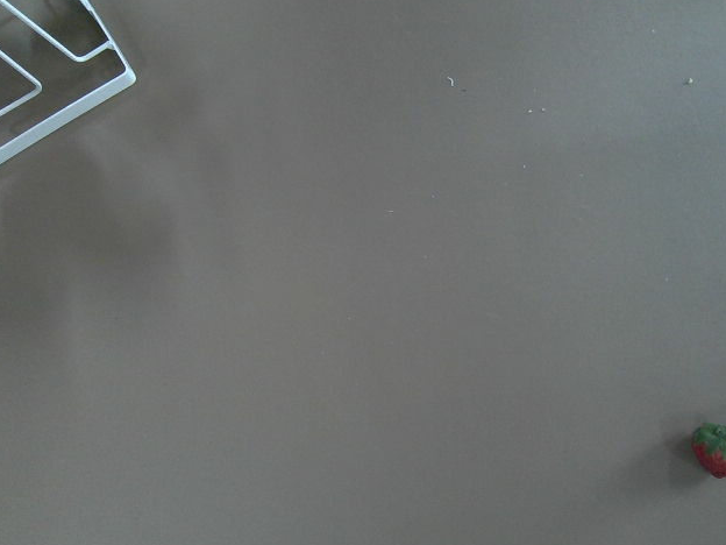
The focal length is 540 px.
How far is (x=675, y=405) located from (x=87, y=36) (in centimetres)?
48.5

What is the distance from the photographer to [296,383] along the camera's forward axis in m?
0.364

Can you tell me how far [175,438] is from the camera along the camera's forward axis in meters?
0.358

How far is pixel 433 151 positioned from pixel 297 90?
0.351ft

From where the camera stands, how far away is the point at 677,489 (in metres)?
0.359

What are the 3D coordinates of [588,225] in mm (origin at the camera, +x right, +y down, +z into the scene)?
(158, -33, 380)

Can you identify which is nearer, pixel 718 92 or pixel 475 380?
pixel 475 380

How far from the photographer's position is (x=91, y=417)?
1.178 feet

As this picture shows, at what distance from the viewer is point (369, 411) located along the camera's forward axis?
0.362 m

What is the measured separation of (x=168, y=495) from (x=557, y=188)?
33.7 centimetres

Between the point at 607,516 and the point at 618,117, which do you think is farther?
the point at 618,117

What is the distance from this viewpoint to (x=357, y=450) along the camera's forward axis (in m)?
0.359

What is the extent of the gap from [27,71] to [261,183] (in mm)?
165

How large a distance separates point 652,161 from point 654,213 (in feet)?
0.126

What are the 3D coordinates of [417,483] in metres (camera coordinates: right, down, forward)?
(0.036, 0.140, 0.357)

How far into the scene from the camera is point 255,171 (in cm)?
38.2

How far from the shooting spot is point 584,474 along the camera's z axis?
0.359 metres

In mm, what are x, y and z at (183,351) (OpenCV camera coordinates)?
(-121, 53, 365)

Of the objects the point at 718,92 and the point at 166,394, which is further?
the point at 718,92

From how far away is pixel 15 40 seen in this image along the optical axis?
1.272 ft

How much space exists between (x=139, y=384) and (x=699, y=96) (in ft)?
1.465
